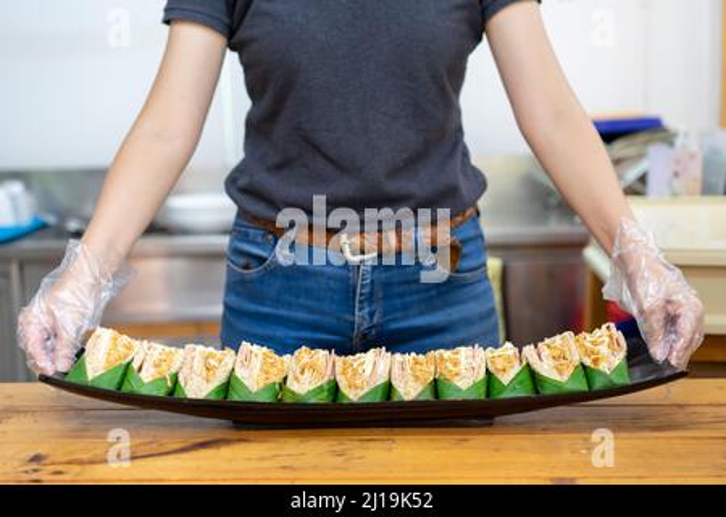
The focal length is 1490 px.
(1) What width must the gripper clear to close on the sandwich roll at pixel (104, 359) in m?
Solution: 0.06 metres
